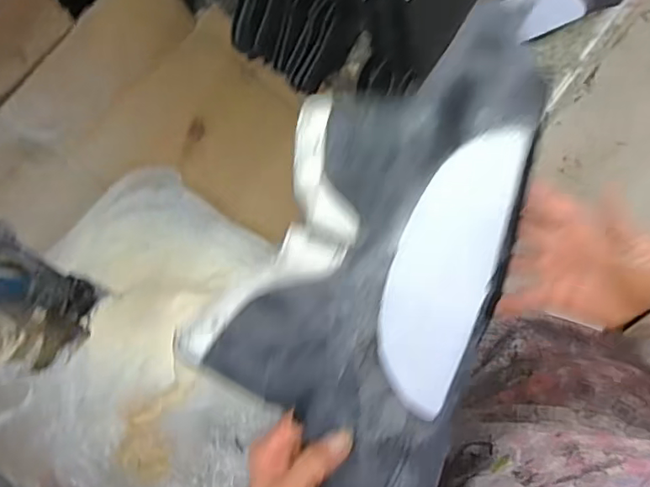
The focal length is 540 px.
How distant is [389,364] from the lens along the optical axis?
1.099ft

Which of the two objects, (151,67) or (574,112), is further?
(574,112)

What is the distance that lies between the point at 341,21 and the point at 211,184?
27.5cm

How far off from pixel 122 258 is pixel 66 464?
26.7cm

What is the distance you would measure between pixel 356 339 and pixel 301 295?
0.055 m

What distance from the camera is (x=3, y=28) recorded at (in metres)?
0.575

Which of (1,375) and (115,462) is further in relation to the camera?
(115,462)

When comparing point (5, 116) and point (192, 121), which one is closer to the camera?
point (5, 116)

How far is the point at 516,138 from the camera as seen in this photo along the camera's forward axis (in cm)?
35.1

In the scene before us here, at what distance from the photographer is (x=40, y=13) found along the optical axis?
59.2 centimetres

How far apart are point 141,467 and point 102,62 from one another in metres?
0.492

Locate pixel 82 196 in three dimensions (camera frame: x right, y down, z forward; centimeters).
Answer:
(-29.9, -5.7, 72.4)

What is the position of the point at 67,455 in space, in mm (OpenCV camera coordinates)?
(-316, 266, 698)

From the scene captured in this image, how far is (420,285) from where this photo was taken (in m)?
0.367

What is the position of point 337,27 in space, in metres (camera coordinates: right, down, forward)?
(0.015, -0.209, 0.545)

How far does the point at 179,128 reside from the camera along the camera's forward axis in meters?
0.720

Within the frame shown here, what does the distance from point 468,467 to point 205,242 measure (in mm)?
444

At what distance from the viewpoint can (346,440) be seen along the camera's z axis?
0.336 meters

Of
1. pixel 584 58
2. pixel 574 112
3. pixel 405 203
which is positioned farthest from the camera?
pixel 574 112

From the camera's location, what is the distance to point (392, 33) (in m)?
0.498

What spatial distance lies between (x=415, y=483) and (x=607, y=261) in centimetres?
18.9

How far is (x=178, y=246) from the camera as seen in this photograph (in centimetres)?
70.4

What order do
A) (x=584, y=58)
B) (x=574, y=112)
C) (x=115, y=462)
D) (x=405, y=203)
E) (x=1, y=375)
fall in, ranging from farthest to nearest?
(x=574, y=112) > (x=115, y=462) > (x=584, y=58) > (x=405, y=203) > (x=1, y=375)
